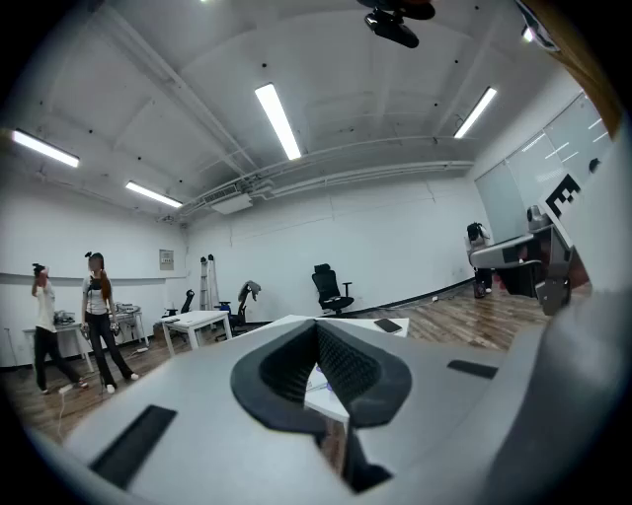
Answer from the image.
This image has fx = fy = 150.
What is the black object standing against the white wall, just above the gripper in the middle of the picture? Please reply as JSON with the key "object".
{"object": "office chair"}
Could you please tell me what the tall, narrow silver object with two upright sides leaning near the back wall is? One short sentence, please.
It looks like a ladder.
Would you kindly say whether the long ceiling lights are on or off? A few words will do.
They are switched on.
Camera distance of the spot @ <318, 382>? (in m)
Roughly 0.35 metres.
